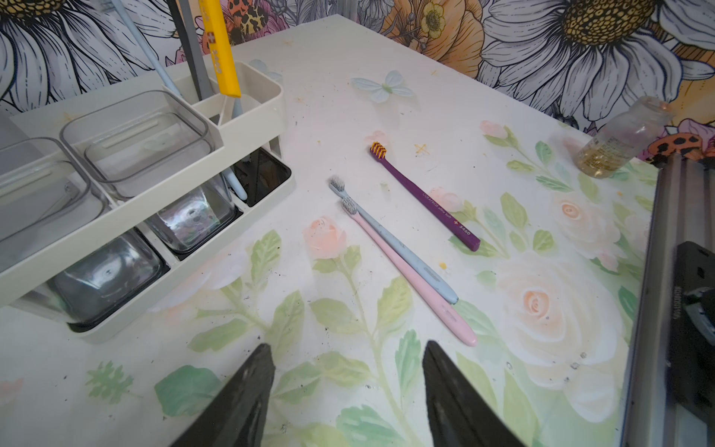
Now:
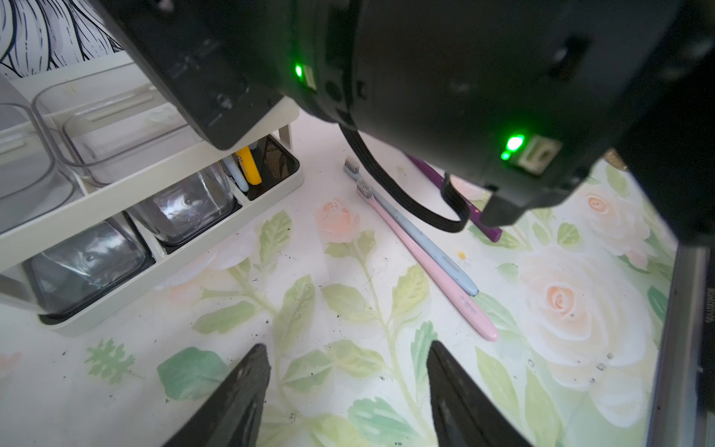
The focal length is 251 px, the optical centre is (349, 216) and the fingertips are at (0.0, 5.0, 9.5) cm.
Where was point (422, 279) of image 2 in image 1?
[405, 290]
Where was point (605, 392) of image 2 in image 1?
[578, 389]
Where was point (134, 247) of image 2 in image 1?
[150, 256]
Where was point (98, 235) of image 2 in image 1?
[112, 252]
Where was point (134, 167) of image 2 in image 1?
[151, 181]
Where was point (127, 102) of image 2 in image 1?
[136, 128]
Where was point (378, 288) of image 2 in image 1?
[363, 301]
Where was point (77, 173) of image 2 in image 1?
[106, 190]
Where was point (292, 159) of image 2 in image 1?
[283, 167]
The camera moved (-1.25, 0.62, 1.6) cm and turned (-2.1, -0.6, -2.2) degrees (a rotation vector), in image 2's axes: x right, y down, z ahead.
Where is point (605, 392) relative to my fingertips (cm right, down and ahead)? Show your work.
Same point in image 1: (578, 389)
Lens distortion: small
Corrected for the turn = (578, 389) rotated by (2.1, 0.6, 2.2) degrees = (571, 386)
Disparity in x = 571 - 605 = -34 px
Pixels from centre = 571 - 349 = 222 px
Depth = (focal length × move right - pixels from centre × move ahead) / disparity = (251 × (-1.25) - 222 × 1.6) / (-34) = (-313.75 - 355.2) / (-34) = -668.95 / (-34) = 19.7 cm
Right of the camera ≈ 20.1 cm
Down from the camera ≈ 12.9 cm
From the fingertips = (right, down, depth) - fingertips = (20.1, 12.9, 19.7) - (0.0, 5.0, 9.5) = (20.1, 7.9, 10.2) cm
Between the fingers? no
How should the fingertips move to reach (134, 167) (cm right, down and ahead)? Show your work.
Same point in image 1: (151, 181)
Lens distortion: small, but non-square pixels can throw off triangulation
Estimated depth ≈ 15.0 cm
Right of the camera ≈ -12.9 cm
Down from the camera ≈ -2.7 cm
From the fingertips = (right, down, depth) - fingertips = (-12.9, -2.7, 15.0) - (0.0, 5.0, 9.5) = (-12.9, -7.7, 5.5) cm
Between the fingers? no
